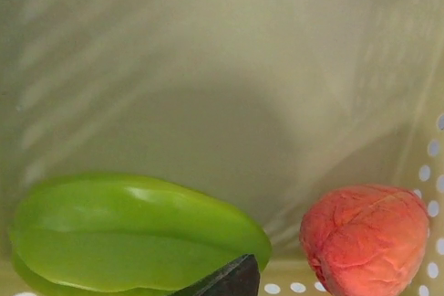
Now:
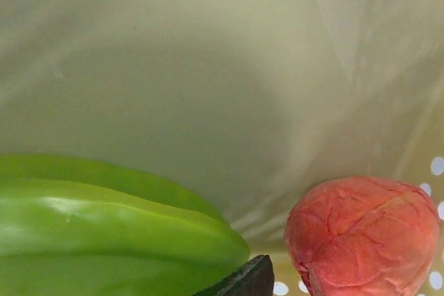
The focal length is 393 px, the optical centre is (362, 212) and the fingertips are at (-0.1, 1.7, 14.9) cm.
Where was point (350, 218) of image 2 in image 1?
[351, 212]
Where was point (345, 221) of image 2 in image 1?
[347, 215]
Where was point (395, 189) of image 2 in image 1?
[388, 190]
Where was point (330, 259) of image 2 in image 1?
[336, 244]
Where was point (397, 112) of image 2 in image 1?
[388, 136]
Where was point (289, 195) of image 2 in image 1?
[302, 206]
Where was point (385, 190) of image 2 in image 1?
[379, 191]
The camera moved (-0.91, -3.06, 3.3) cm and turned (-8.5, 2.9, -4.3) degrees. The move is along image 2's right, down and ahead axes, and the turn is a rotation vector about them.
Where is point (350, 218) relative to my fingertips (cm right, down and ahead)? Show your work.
Same point in image 1: (351, 212)
Lens distortion: small
Corrected for the turn = (351, 212) rotated by (8.5, -2.9, 4.3) degrees = (333, 152)
Parallax in y = 152 - 218 = -66 px
Pixels from centre = 152 - 212 = -60 px
Depth = (focal length * move down - pixels from centre * move ahead) / parallax = (393 * (-3.06) - (-60) * 3.3) / (-66) = (-1202.58 - (-198)) / (-66) = -1004.58 / (-66) = 15.2 cm
Right of the camera = (x - centre x) * depth / focal length = (350 - 362) * 15.2 / 393 = -0.5 cm
Down from the camera = (y - centre y) * depth / focal length = (218 - 212) * 15.2 / 393 = 0.2 cm
Offset = (right, down, depth) - fingertips = (-0.5, 0.2, 15.2) - (-0.1, 1.7, 14.9) = (-0.4, -1.5, 0.3) cm
Would the fingertips close on that exact spot? maybe
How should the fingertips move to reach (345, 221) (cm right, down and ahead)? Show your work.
Same point in image 1: (347, 215)
Lens distortion: small
Corrected for the turn = (347, 215) rotated by (8.5, -2.9, 4.3) degrees = (329, 154)
Parallax in y = 154 - 221 = -67 px
Pixels from centre = 154 - 212 = -58 px
Depth = (focal length * move down - pixels from centre * move ahead) / parallax = (393 * (-3.06) - (-58) * 3.3) / (-67) = (-1202.58 - (-191.4)) / (-67) = -1011.18 / (-67) = 15.1 cm
Right of the camera = (x - centre x) * depth / focal length = (345 - 362) * 15.1 / 393 = -0.7 cm
Down from the camera = (y - centre y) * depth / focal length = (221 - 212) * 15.1 / 393 = 0.3 cm
Offset = (right, down, depth) - fingertips = (-0.7, 0.3, 15.1) - (-0.1, 1.7, 14.9) = (-0.6, -1.4, 0.2) cm
Would the fingertips close on that exact spot? maybe
